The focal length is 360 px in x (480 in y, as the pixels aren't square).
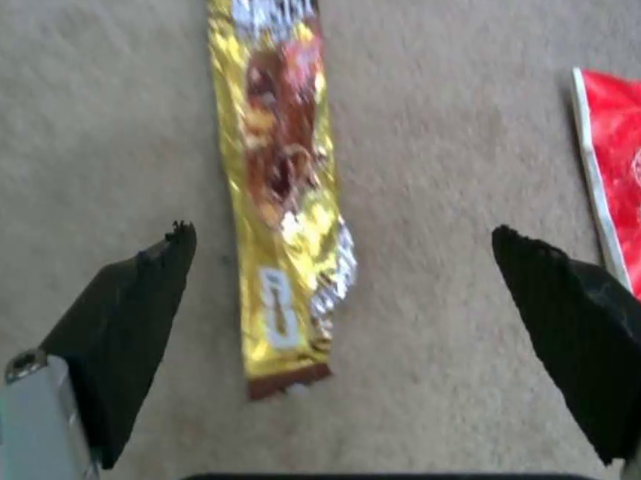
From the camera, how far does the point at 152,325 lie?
94 mm

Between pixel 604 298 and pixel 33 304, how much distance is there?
0.208 m

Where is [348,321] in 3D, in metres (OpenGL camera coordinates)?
(0.016, -0.036, -0.215)

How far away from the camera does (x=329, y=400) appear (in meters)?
0.201

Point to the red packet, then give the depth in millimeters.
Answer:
[630, 178], 307 millimeters

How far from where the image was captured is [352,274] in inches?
8.39

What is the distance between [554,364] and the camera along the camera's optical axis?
97 millimetres

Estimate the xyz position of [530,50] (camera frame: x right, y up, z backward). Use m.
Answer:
(0.195, 0.132, -0.336)

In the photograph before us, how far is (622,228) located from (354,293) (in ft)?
0.808

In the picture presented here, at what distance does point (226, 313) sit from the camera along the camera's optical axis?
18.9 centimetres

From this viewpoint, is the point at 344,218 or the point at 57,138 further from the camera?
the point at 344,218

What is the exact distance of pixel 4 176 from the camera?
0.165 meters

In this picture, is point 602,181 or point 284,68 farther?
point 602,181

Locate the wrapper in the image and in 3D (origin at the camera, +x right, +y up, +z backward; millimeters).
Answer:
[281, 172], at (-22, 29, -204)

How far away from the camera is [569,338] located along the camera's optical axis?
0.091 m

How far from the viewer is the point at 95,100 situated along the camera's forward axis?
18.6cm

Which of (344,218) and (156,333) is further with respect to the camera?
(344,218)

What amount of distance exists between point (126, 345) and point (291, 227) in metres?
0.121

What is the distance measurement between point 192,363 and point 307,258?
7.1cm
